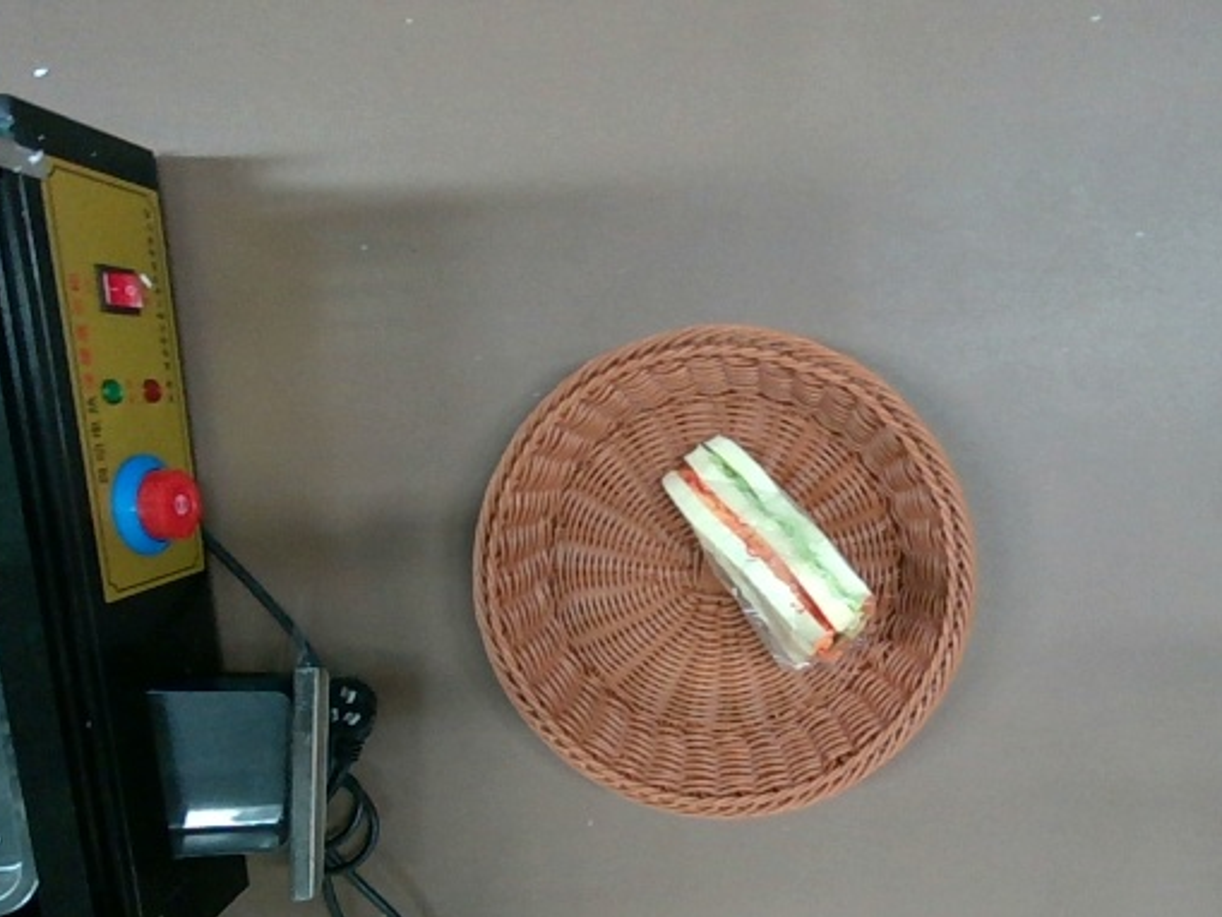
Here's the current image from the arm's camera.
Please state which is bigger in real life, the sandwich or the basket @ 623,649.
the basket
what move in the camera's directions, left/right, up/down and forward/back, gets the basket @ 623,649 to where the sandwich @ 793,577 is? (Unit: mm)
right by 97 millimetres; up by 45 millimetres; back by 117 millimetres
